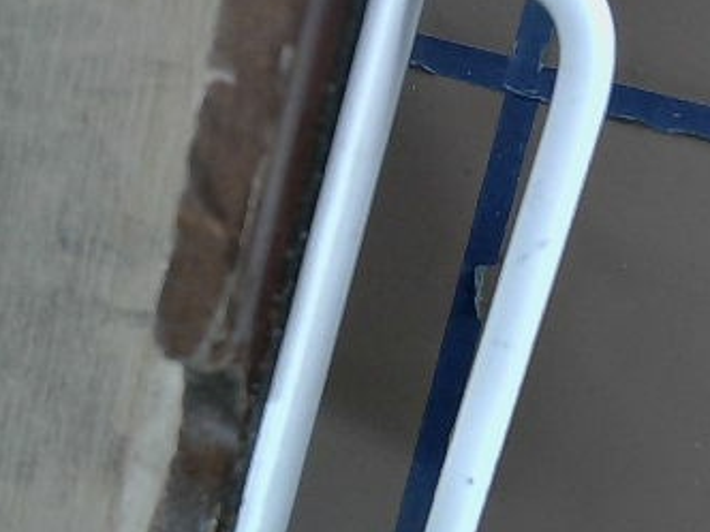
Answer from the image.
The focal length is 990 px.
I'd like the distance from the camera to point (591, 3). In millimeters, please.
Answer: Its depth is about 126 millimeters.
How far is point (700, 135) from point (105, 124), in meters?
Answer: roughly 0.159 meters
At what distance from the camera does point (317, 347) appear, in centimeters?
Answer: I'd say 14.4 centimeters.
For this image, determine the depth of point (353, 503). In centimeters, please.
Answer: Somewhere near 31.4 centimeters.
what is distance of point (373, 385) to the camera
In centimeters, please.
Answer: I'd say 30.6 centimeters.
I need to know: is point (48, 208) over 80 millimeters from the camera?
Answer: yes
